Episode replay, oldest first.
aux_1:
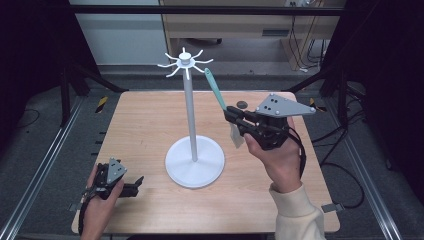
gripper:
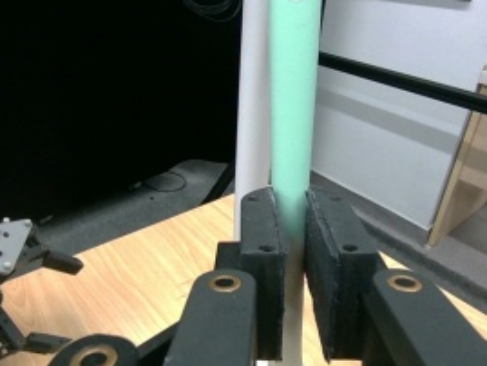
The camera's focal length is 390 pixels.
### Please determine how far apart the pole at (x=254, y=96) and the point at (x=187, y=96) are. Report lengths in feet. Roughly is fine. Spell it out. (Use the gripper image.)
Five feet.

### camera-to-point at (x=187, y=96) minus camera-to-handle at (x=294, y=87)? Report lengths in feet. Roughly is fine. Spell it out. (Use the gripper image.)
Five feet.

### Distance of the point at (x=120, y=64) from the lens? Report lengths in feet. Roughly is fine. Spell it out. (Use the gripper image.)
Five feet.

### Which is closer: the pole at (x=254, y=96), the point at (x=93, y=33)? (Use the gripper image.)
The pole at (x=254, y=96).

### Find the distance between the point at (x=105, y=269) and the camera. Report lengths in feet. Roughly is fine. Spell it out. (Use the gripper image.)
Two feet.

